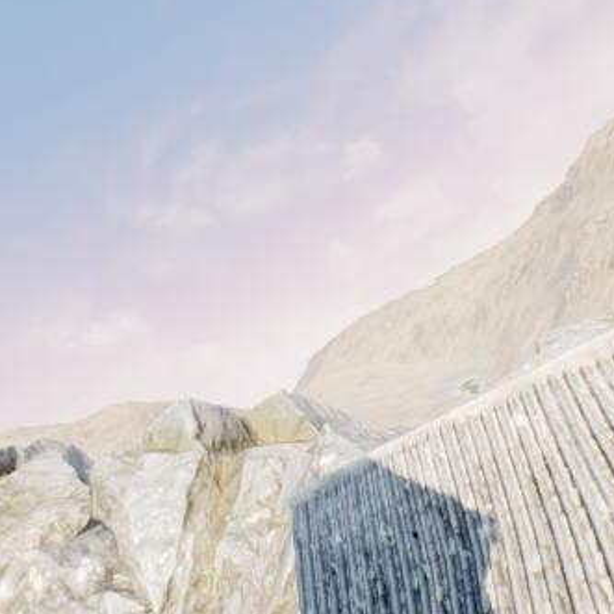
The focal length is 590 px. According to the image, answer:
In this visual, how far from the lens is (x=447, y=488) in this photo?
750 centimetres

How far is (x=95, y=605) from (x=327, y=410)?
20750 millimetres

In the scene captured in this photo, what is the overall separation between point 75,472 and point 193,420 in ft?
28.1

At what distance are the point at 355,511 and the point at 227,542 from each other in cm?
2170

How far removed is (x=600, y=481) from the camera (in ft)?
20.8

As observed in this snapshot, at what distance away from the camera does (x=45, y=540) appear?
31.1 metres

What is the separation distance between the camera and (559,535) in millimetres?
6440

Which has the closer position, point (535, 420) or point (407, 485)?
point (535, 420)

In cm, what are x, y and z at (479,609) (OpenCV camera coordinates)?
(171, 302, 670)

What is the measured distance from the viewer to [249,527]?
2848 centimetres

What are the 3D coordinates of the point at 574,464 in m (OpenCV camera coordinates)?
(2.70, 1.56, 6.60)

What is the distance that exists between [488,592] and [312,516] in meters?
2.74

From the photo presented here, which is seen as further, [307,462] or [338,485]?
[307,462]

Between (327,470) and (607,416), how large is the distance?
19974 millimetres

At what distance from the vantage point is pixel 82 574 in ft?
92.1

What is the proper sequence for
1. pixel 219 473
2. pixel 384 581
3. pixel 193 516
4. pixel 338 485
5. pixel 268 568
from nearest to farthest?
pixel 384 581 < pixel 338 485 < pixel 268 568 < pixel 193 516 < pixel 219 473

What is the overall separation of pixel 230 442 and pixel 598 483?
1149 inches

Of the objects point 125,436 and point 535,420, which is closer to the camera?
point 535,420

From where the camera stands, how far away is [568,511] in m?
6.47

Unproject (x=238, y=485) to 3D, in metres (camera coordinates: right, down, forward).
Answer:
(-3.56, 8.53, 30.43)

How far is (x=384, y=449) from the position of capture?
8369 mm

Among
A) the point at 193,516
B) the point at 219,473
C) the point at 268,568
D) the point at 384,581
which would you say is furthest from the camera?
the point at 219,473

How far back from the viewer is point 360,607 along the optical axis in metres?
7.55
